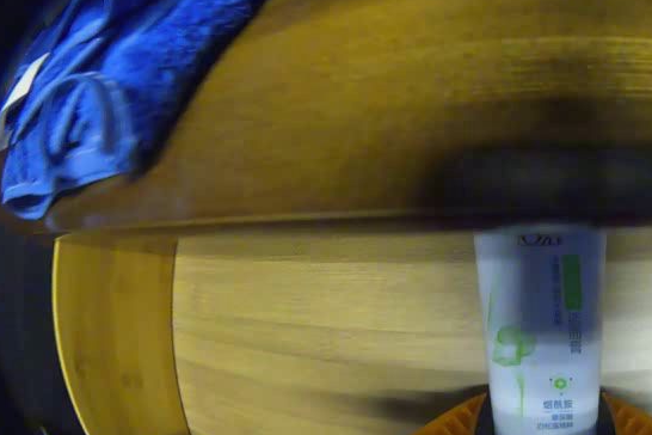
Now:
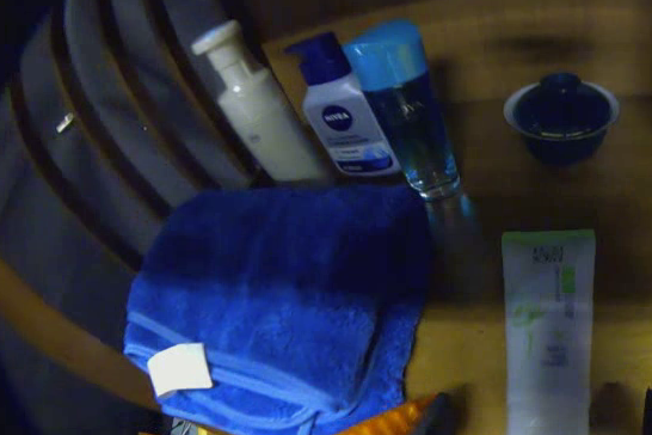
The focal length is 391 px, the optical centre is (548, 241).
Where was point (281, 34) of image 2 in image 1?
out of view
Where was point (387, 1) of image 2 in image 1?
out of view
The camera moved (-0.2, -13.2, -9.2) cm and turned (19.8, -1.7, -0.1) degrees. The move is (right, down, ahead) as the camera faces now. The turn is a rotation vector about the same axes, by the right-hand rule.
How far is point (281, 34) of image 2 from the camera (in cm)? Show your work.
Match in image 1: out of view, so can't triangulate
Depth by eye: about 24.6 cm
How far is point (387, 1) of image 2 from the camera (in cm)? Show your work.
Match in image 1: out of view, so can't triangulate
Depth by eye: about 24.1 cm
